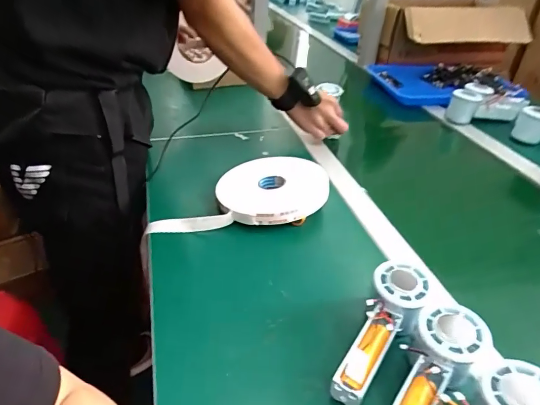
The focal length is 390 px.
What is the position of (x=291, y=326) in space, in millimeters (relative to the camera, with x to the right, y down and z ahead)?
(22, 134, 427)

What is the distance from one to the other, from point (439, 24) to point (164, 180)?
891 mm

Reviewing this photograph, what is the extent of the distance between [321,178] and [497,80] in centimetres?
77.9

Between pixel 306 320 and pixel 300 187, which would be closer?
pixel 306 320

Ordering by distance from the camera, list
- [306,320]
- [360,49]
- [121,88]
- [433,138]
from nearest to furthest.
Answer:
[306,320] < [121,88] < [433,138] < [360,49]

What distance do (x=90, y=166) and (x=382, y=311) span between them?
431mm

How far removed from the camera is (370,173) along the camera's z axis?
1.217 m

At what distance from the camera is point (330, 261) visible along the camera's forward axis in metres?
0.497

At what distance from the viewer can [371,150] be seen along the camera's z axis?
46.87 inches

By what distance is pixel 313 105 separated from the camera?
70.7cm

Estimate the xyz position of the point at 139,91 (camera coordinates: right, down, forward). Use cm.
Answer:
(-20.6, -17.5, 60.5)

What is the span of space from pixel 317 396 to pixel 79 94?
464 mm

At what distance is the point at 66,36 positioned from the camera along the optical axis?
0.525 metres

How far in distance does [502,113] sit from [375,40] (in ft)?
1.545

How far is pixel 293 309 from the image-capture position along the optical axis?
17.31 inches

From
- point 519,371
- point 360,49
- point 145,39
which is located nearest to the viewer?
point 519,371

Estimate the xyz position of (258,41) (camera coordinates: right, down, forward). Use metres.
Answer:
(-0.017, -0.225, 0.550)

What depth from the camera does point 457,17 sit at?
1.068 m

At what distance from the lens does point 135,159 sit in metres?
0.599

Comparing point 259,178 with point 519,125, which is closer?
point 259,178

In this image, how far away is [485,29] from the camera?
1129 millimetres

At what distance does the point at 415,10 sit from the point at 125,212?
0.918 m

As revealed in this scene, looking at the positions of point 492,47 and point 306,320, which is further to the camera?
point 492,47
